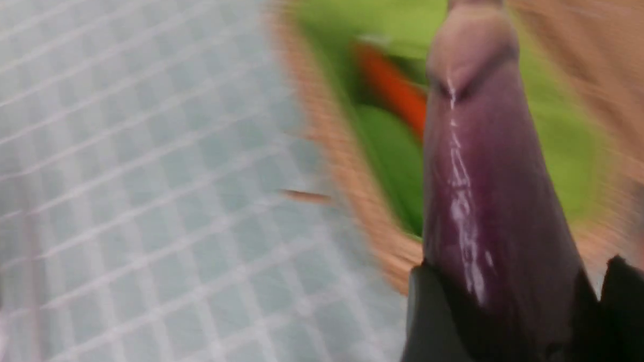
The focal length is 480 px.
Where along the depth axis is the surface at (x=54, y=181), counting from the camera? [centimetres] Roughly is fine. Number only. 51
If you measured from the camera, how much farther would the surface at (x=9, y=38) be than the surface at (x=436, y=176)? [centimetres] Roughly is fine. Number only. 50
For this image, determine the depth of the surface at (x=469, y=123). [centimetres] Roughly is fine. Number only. 11
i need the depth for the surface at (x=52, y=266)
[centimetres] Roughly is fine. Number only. 47
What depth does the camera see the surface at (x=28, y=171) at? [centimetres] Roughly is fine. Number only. 52
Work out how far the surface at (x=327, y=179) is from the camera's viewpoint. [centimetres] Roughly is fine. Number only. 46
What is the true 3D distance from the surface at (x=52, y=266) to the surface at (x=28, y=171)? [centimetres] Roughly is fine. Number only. 12
